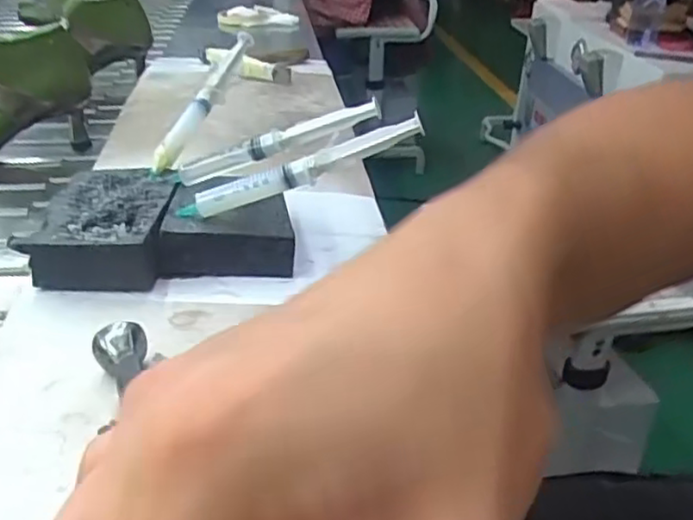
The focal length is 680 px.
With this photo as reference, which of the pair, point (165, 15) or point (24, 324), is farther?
point (165, 15)

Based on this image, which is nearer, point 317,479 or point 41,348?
point 317,479

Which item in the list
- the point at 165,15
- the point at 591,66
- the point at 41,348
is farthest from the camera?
the point at 165,15

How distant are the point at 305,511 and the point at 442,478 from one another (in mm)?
29

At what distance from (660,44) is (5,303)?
4.755 ft

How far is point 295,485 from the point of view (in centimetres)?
12.3

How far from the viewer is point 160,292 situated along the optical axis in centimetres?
42.6

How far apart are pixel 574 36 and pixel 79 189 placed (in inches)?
66.07

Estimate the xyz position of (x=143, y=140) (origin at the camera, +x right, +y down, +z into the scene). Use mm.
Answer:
(-209, -122, 692)

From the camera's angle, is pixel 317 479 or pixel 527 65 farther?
pixel 527 65

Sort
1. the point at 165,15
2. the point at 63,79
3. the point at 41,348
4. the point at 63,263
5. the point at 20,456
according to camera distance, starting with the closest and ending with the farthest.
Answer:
the point at 20,456 < the point at 41,348 < the point at 63,263 < the point at 63,79 < the point at 165,15

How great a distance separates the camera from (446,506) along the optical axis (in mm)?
135

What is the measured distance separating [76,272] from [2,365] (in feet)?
0.242

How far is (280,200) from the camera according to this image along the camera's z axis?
0.450 m

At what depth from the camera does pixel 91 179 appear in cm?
50.0

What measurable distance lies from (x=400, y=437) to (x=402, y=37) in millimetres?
2414

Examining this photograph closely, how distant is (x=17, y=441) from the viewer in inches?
12.56

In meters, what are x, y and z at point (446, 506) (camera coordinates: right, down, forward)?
(0.020, 0.049, 0.135)

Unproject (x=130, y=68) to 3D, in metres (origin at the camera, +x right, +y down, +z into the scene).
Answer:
(-0.334, -0.296, 1.042)

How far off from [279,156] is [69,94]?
440 millimetres

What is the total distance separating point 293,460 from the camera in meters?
0.124

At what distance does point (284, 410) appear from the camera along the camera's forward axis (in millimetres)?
126

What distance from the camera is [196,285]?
0.440 m
